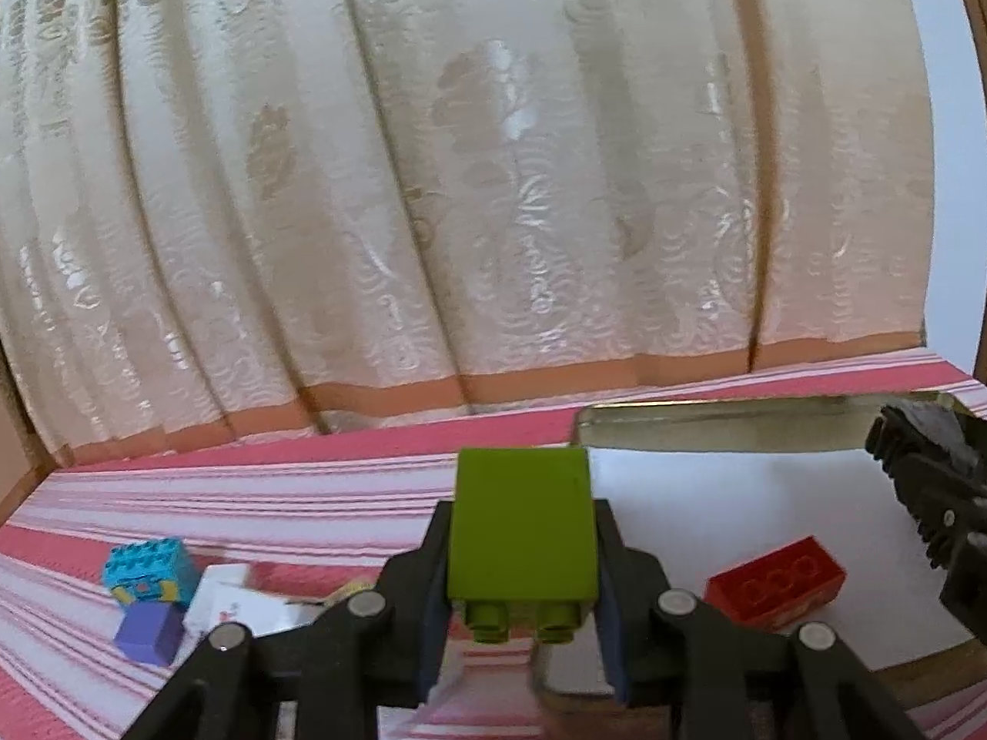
If the gripper were lined up over the green toy brick at (524,562) but meant to reach the purple cube at (152,628), which way should it shift in the image, left or right? Answer: Left
Suppose the purple cube at (152,628) stays put and the green toy brick at (524,562) gets nudged away from it. Seen from the camera, does the green toy brick at (524,562) slide left or right? Answer: Right
Suppose you list the objects from nearest to farthest relative to the camera. Is the green toy brick at (524,562) listed earlier than the purple cube at (152,628)? Answer: Yes
